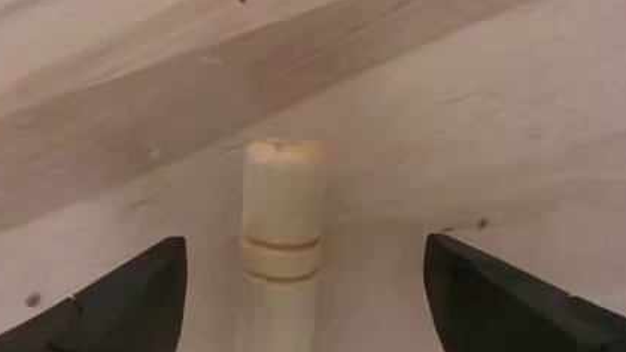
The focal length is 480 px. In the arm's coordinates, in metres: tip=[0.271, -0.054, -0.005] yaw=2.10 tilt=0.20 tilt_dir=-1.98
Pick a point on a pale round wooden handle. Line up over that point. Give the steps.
Pale round wooden handle: at (279, 281)
Going straight down, the gripper lands at: (309, 254)
Error right in the picture ≈ -0.006 m
Error up in the picture ≈ -0.003 m
Picture right, in the arm's axes = (cos(yaw), sin(yaw)) = (cos(2.10), sin(2.10)) = (-0.505, 0.863)
Picture up, in the arm's axes = (-sin(yaw), cos(yaw)) = (-0.863, -0.505)
Move = error right * picture right + error up * picture up = -0.006 * (-0.505, 0.863) + (-0.003) * (-0.863, -0.505) = (0.006, -0.004) m
Target = tip + move = (0.271, -0.054) + (0.006, -0.004) = (0.277, -0.058) m
Distance to move = sqrt(0.006^2 + (-0.004)^2) = 0.007 m
Lined up already (within 0.02 m)? 0.007 < 0.02, so yes
